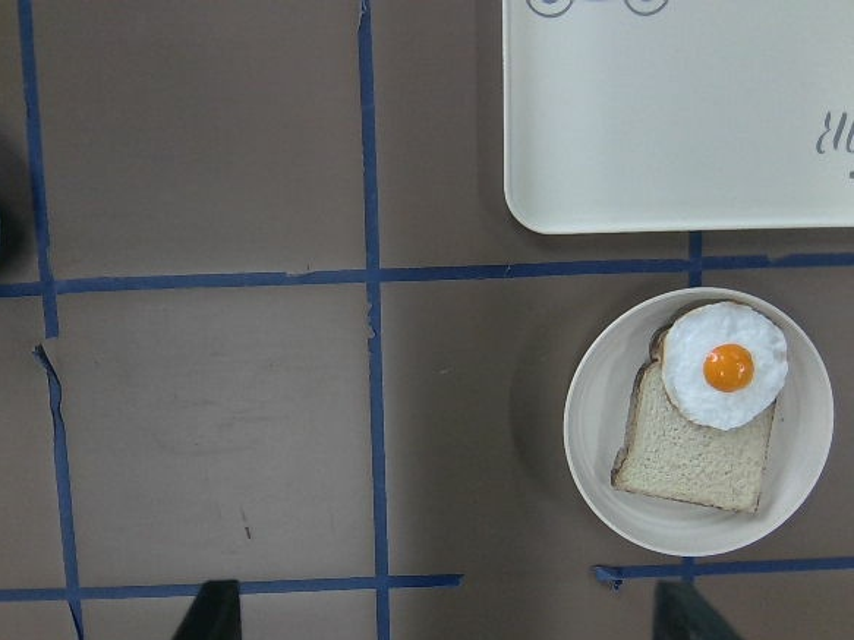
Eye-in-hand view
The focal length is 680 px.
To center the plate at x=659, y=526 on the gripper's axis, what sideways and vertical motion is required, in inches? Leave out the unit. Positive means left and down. (-7.7, 4.4)
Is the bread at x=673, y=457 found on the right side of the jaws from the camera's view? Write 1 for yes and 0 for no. 1
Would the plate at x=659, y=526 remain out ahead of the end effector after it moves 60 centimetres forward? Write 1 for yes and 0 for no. 0
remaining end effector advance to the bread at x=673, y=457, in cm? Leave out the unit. 34.2
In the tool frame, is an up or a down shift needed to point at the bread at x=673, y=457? down
